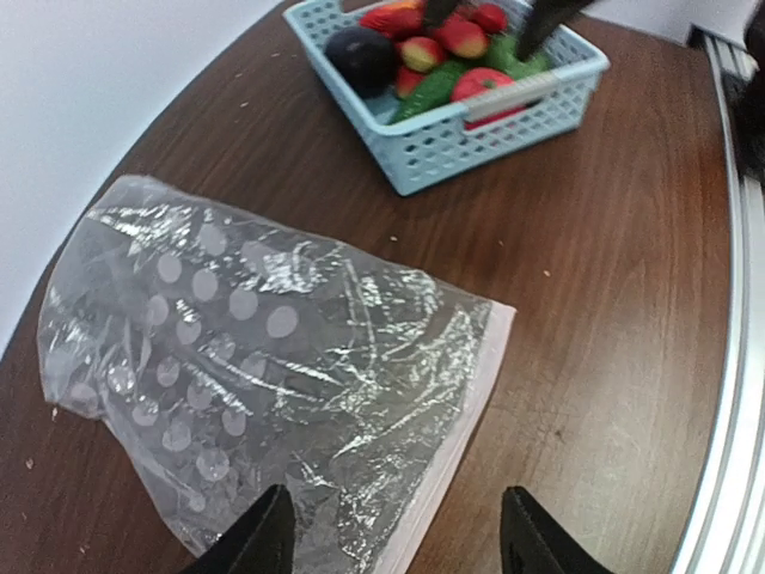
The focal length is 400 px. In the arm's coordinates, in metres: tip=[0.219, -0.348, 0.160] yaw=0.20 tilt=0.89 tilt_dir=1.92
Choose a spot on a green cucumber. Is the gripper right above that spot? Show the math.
Green cucumber: pixel (434, 90)
Where the gripper would land: (441, 491)
Offset right in the picture ≈ 0.014 m
Offset up in the picture ≈ 0.305 m
Picture right, in the arm's axes = (cos(yaw), sin(yaw)) = (cos(0.20), sin(0.20)) = (0.980, 0.199)
Picture up, in the arm's axes = (-sin(yaw), cos(yaw)) = (-0.199, 0.980)
Move = offset right · picture right + offset up · picture up = 0.014 · (0.980, 0.199) + 0.305 · (-0.199, 0.980) = (-0.047, 0.302) m
New position = tip + move = (0.219, -0.348) + (-0.047, 0.302) = (0.172, -0.046) m
Length of the move = √((-0.047)² + 0.302²) = 0.306 m
Lined up (within 0.02 m)? 0.306 ≥ 0.02, so no
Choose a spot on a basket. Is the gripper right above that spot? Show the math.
Basket: pixel (423, 150)
Where the gripper would land: (441, 491)
Offset right in the picture ≈ 0.001 m
Offset up in the picture ≈ 0.223 m
Picture right, in the arm's axes = (cos(yaw), sin(yaw)) = (cos(0.20), sin(0.20)) = (0.980, 0.199)
Picture up, in the arm's axes = (-sin(yaw), cos(yaw)) = (-0.199, 0.980)
Move = offset right · picture right + offset up · picture up = 0.001 · (0.980, 0.199) + 0.223 · (-0.199, 0.980) = (-0.043, 0.219) m
New position = tip + move = (0.219, -0.348) + (-0.043, 0.219) = (0.176, -0.129) m
Length of the move = √((-0.043)² + 0.219²) = 0.223 m
Lined up (within 0.02 m)? 0.223 ≥ 0.02, so no
